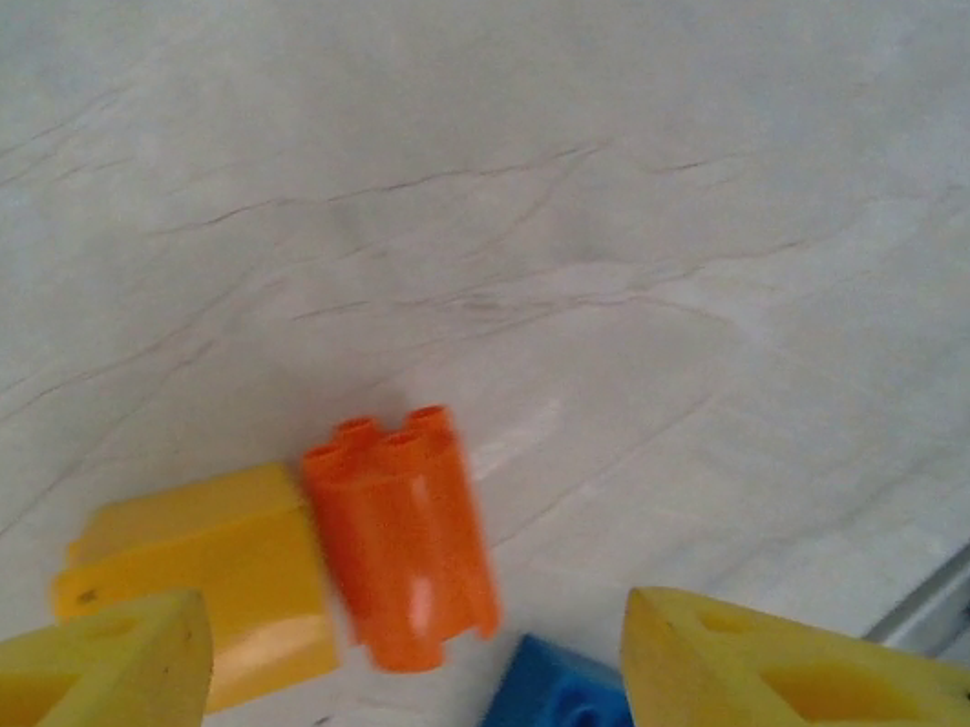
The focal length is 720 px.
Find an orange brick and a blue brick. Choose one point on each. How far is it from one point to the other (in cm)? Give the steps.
Orange brick: pixel (404, 537), depth ~ 13.5 cm
Blue brick: pixel (565, 722), depth ~ 15.4 cm
Gap in the image plane ~ 5.7 cm
Depth gap = 15.4 - 13.5 = 1.9 cm
Straight-line distance = sqrt(gap in the image plane**2 + depth gap**2) = sqrt(5.7**2 + 1.9**2) = 6.0 cm
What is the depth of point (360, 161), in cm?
15.0
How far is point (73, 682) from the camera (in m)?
0.067
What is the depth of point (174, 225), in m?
0.141
